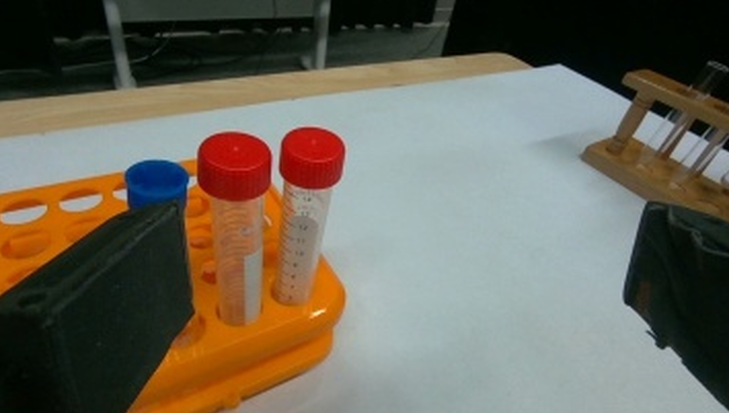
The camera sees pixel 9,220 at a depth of 21.0 centimetres.
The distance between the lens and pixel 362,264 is 27.0 centimetres.
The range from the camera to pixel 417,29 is 256.0 centimetres.
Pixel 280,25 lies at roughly 215.3 centimetres from the camera.
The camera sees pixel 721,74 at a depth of 32.6 centimetres.
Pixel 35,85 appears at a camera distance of 152.4 centimetres.
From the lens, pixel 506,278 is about 27.9 centimetres away.
